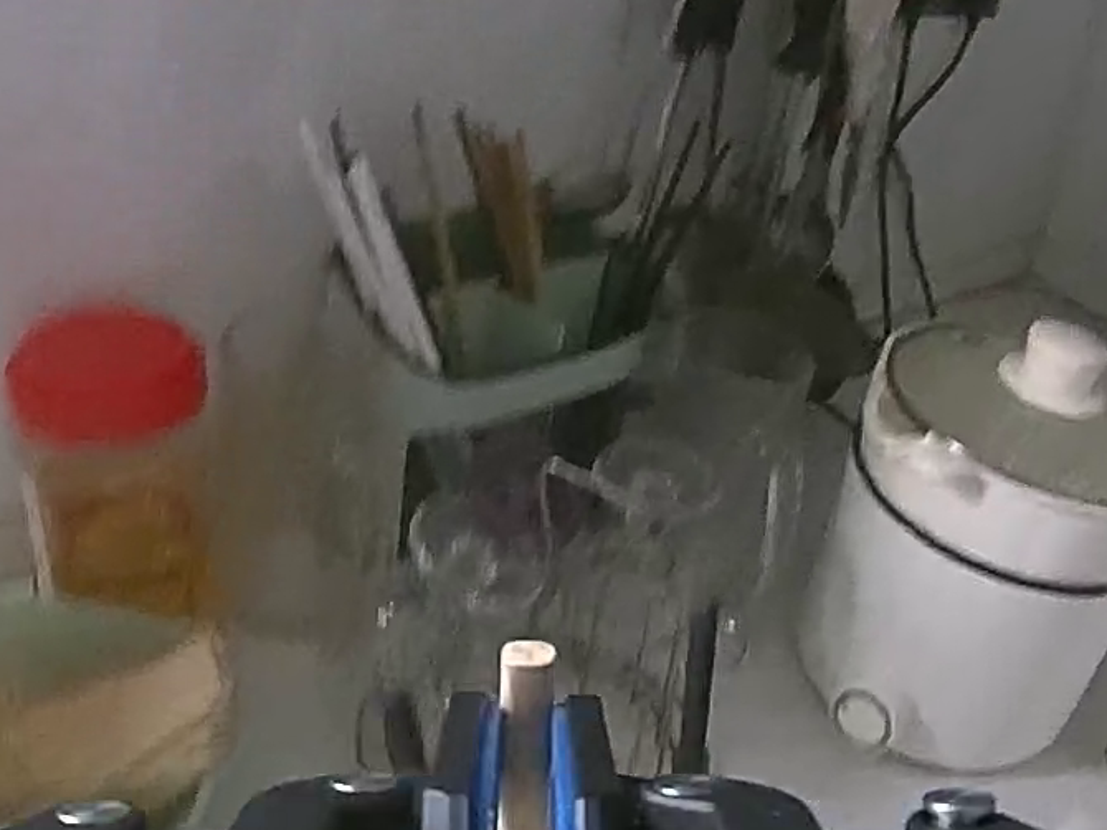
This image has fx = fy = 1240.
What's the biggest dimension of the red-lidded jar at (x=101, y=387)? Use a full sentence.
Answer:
Measured along its longest side, the red-lidded jar at (x=101, y=387) is about 5.5 inches.
